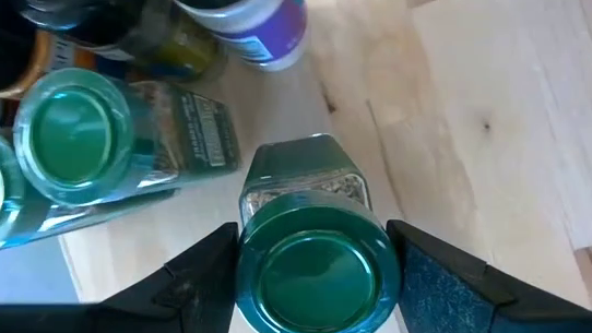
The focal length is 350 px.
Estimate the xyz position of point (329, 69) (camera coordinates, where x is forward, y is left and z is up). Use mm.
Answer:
(247, -23, 67)

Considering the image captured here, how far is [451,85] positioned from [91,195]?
0.22 meters

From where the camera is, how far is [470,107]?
0.762 feet

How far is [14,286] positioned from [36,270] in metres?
0.12

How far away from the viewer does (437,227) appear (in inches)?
9.33

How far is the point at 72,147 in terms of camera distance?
111 millimetres

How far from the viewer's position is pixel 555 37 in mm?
223

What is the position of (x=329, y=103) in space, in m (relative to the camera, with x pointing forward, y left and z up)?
(0.247, -0.023, 0.044)

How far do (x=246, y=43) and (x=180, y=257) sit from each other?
10.8cm

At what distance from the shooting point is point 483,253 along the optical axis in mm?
233

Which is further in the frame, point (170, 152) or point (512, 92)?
point (512, 92)

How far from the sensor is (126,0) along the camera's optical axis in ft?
0.40

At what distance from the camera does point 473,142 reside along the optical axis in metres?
0.23

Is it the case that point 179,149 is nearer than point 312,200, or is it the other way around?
point 312,200

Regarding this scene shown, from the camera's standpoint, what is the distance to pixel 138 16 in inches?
5.15

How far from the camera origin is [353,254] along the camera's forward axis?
0.293 ft

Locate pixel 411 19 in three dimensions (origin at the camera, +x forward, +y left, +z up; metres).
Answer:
(0.237, -0.076, 0.097)

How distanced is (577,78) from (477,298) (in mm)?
226

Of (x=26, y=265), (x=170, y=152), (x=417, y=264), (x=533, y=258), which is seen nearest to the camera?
(x=417, y=264)

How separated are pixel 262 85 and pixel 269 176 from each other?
10.0 cm

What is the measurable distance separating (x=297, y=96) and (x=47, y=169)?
0.13 metres

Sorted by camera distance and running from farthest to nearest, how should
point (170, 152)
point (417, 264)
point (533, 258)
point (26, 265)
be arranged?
point (26, 265) → point (533, 258) → point (170, 152) → point (417, 264)

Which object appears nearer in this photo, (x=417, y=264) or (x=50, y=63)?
(x=417, y=264)
